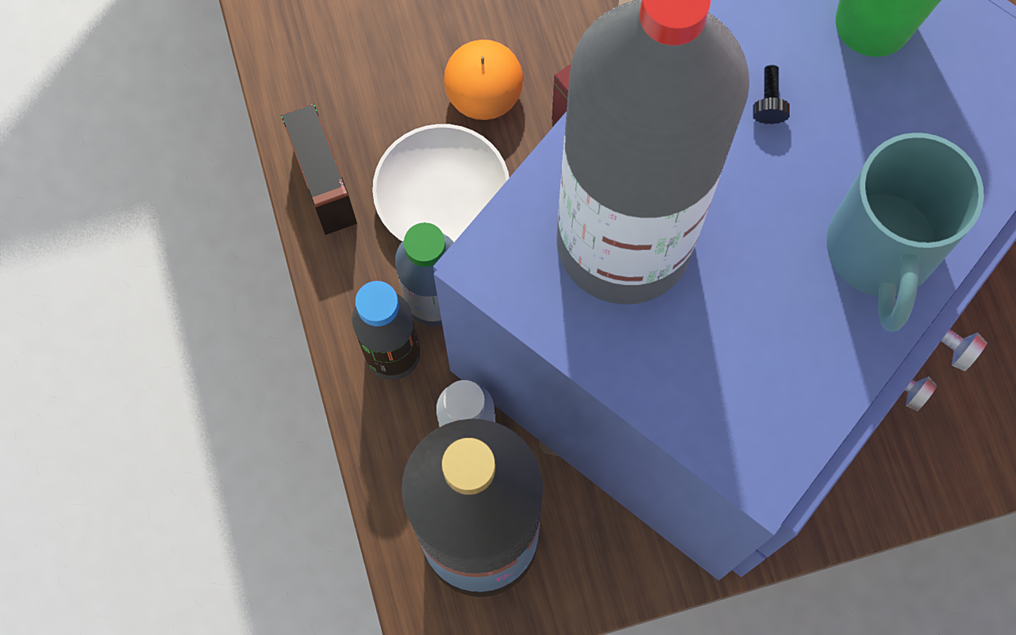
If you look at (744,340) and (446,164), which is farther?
(446,164)

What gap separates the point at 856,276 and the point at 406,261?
336 mm

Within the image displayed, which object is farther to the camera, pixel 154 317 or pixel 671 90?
pixel 154 317

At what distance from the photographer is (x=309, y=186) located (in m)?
1.127

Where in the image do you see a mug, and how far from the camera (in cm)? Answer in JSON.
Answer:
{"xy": [911, 206], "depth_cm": 92.5}

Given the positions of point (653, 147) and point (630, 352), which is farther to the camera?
point (630, 352)

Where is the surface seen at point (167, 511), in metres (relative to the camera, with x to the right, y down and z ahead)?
(-0.449, 0.256, 1.894)

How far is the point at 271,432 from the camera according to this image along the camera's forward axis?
1924 millimetres

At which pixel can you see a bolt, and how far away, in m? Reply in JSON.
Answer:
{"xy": [771, 100], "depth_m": 0.926}

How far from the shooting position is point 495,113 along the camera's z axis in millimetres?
1184

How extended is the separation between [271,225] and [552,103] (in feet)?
2.964

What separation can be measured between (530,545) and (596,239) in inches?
10.13

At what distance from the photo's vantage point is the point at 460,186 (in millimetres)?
1196

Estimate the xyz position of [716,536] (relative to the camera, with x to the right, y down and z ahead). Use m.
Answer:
(0.143, 0.151, 0.983)

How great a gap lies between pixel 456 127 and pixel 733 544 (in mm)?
429

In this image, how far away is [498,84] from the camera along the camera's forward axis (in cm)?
116.6

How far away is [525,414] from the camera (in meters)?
1.091

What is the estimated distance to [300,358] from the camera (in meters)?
1.953

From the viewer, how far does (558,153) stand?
94.2 centimetres
